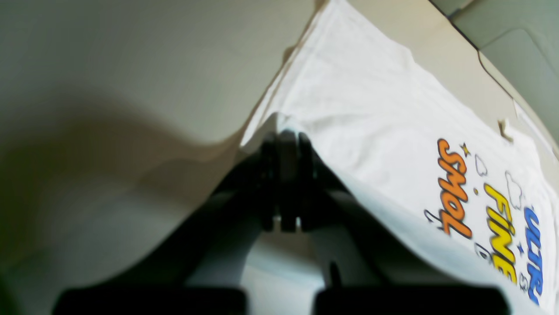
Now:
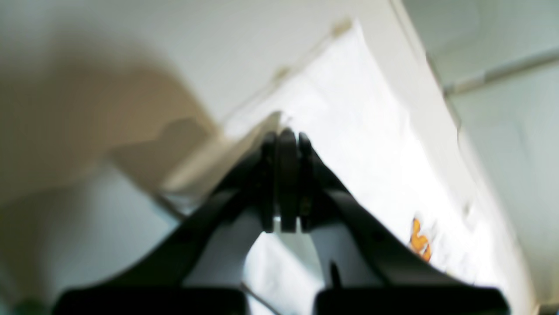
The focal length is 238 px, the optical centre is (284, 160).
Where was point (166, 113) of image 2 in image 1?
[246, 64]
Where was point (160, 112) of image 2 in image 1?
[242, 64]
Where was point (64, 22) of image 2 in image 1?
[189, 26]
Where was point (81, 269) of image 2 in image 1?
[227, 137]
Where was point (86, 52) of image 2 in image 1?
[202, 39]
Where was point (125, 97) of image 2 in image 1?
[224, 58]
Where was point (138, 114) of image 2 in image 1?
[233, 66]
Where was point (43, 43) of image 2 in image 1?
[184, 38]
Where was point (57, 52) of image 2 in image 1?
[191, 41]
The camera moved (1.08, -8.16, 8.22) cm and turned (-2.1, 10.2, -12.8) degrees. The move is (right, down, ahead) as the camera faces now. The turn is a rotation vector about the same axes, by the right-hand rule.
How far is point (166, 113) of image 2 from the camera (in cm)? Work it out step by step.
In image 1: (246, 64)
Lens distortion: small
Corrected for the turn = (246, 64) rotated by (2.1, -10.2, 12.8) degrees = (225, 39)
Shift in y = 39 - 113 = -74 px
Pixels from centre = 39 - 160 = -121 px
Depth = (focal length × move down - pixels from centre × move ahead) / shift = (238 × (-8.16) - (-121) × 8.22) / (-74) = (-1942.08 - (-994.62)) / (-74) = -947.46 / (-74) = 12.8 cm
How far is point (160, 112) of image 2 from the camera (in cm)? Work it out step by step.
In image 1: (242, 64)
Lens distortion: small
Corrected for the turn = (242, 64) rotated by (2.1, -10.2, 12.8) degrees = (221, 37)
Shift in y = 37 - 112 = -75 px
Pixels from centre = 37 - 160 = -123 px
Depth = (focal length × move down - pixels from centre × move ahead) / shift = (238 × (-8.16) - (-123) × 8.22) / (-75) = (-1942.08 - (-1011.06)) / (-75) = -931.02 / (-75) = 12.4 cm
